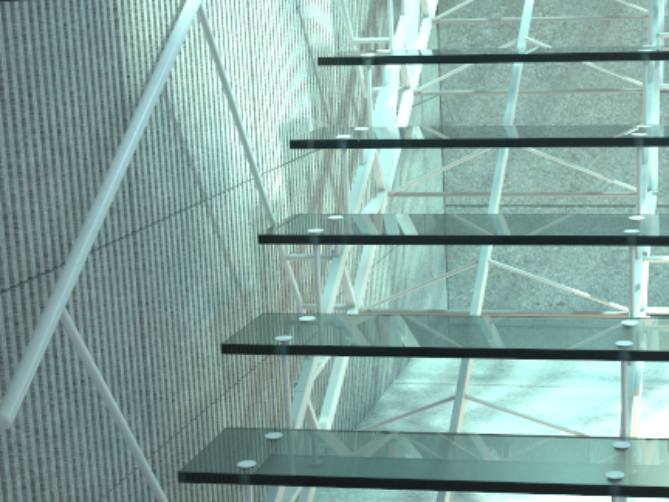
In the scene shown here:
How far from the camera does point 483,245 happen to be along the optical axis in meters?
2.83

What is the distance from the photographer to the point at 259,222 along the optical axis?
3.06m

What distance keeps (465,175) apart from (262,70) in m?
1.97

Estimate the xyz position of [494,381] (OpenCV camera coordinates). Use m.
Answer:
(0.49, 0.40, 4.19)

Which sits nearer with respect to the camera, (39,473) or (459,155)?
(39,473)

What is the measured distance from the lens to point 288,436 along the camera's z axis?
250 centimetres

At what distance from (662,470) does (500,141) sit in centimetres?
86

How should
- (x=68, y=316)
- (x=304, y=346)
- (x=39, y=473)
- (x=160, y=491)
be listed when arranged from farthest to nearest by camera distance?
(x=304, y=346) > (x=160, y=491) > (x=39, y=473) > (x=68, y=316)

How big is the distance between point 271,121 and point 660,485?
1372 mm

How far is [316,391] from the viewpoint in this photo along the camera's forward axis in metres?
3.48

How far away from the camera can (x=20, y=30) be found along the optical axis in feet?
6.79

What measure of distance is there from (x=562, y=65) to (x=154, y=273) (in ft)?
8.51

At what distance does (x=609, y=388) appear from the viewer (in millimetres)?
4053

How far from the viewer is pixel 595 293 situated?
489cm

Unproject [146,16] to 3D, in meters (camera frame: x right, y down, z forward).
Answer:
(-0.33, -0.41, 2.49)

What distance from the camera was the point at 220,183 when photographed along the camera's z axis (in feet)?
9.31

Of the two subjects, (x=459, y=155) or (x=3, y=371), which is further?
(x=459, y=155)

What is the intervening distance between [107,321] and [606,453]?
87 cm

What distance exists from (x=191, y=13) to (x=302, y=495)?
94 cm

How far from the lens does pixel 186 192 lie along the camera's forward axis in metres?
2.67

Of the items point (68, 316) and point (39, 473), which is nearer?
point (68, 316)

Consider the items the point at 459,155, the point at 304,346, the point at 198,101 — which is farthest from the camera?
the point at 459,155

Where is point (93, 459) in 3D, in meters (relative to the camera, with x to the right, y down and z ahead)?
(-0.39, 0.34, 2.30)
